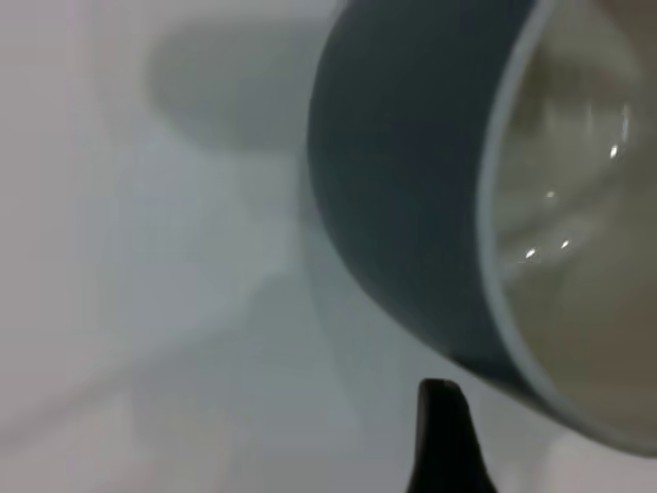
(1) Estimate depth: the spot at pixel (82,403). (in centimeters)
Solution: About 16.5 centimeters from the camera.
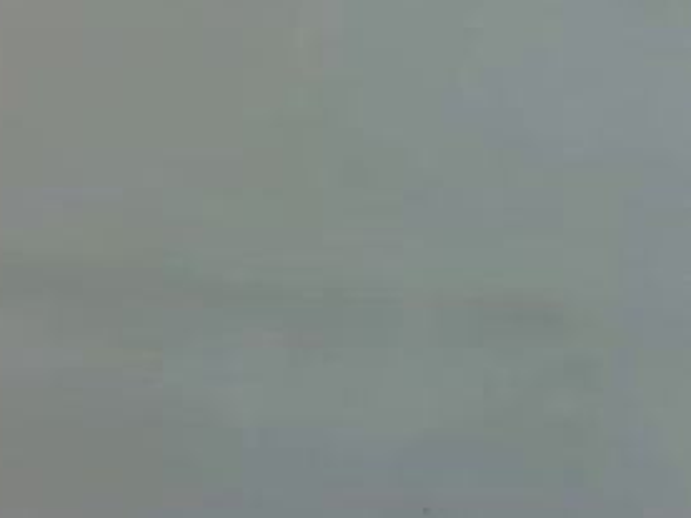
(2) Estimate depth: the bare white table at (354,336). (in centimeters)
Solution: About 53.2 centimeters from the camera.
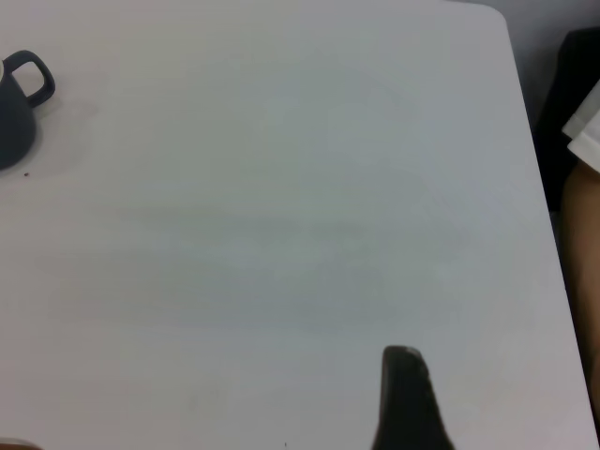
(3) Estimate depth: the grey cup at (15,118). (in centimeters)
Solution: About 52.2 centimeters from the camera.
